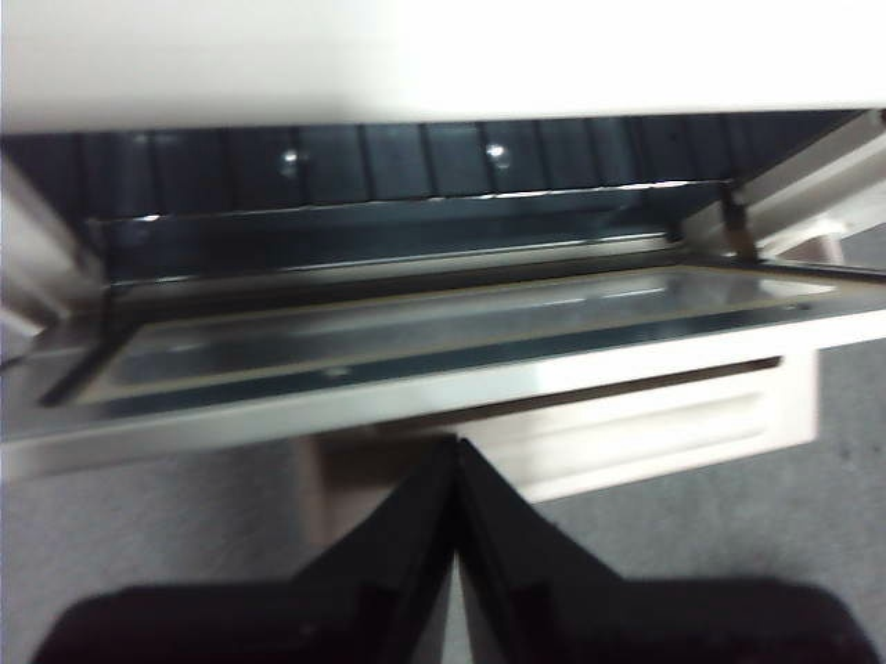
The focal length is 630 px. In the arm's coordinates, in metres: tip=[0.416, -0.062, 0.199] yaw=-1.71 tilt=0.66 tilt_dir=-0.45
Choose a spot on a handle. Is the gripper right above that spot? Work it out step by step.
Handle: pixel (363, 473)
Spot straight below the gripper: (364, 497)
Gap right in the picture: about -0.014 m
Gap up in the picture: about 0.004 m
Picture right, in the arm's axes = (cos(yaw), sin(yaw)) = (cos(-1.71), sin(-1.71)) = (-0.139, -0.990)
Picture up, in the arm's axes = (-sin(yaw), cos(yaw)) = (0.990, -0.139)
Move = gap right * picture right + gap up * picture up = -0.014 * (-0.139, -0.990) + 0.004 * (0.990, -0.139) = (0.006, 0.013) m
New position = tip + move = (0.416, -0.062) + (0.006, 0.013) = (0.422, -0.049) m
Distance to move = sqrt(0.006^2 + 0.013^2) = 0.014 m
Lined up (within 0.02 m)? 0.014 < 0.02, so yes
